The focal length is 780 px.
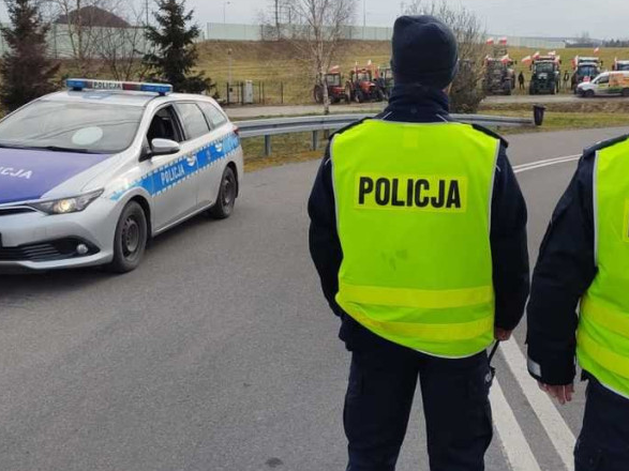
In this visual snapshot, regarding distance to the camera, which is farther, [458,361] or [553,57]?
[553,57]

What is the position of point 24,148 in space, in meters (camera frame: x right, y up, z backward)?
(-2.71, 0.83, -7.66)

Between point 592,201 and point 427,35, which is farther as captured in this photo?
point 427,35

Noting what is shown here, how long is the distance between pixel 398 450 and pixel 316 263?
768mm

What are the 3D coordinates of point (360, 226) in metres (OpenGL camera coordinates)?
(0.16, 0.03, -2.71)

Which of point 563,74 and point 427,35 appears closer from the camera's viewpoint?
point 427,35

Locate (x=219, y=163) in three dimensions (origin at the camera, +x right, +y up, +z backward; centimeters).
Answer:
(-115, 88, -968)

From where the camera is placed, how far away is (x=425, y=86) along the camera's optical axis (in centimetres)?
273

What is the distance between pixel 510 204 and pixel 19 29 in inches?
1066

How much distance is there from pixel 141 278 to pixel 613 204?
5.58 metres

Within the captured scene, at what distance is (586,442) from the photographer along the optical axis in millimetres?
2307

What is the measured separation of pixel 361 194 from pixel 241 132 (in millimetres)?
12733

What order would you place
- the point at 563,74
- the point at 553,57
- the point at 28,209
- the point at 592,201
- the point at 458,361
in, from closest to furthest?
the point at 592,201
the point at 458,361
the point at 28,209
the point at 553,57
the point at 563,74

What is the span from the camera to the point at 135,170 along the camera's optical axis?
7627 millimetres

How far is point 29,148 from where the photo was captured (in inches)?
302

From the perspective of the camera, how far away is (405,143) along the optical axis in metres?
2.64

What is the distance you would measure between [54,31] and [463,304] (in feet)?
99.4

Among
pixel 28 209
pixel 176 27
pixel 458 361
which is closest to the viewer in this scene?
pixel 458 361

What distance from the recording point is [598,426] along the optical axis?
229cm

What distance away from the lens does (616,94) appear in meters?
44.5

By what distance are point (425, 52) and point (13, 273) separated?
16.4 ft

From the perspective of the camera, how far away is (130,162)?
25.0 ft

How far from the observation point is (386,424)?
9.00 feet
